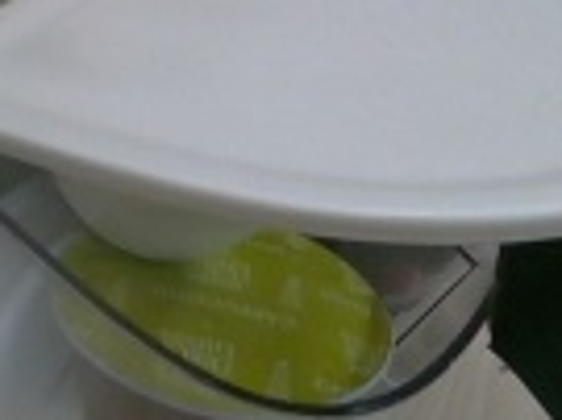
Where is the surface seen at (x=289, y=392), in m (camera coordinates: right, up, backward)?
(0.000, -0.025, -0.132)

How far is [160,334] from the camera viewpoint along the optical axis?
13.6 cm

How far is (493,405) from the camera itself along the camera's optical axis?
0.275 m

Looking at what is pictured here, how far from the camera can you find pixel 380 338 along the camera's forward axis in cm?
14.9

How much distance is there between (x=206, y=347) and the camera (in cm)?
13.6

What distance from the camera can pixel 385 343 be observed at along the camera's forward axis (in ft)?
0.486

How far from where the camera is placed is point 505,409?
275mm

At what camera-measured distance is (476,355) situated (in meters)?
0.283

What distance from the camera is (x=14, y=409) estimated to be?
162 mm

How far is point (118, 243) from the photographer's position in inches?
5.74
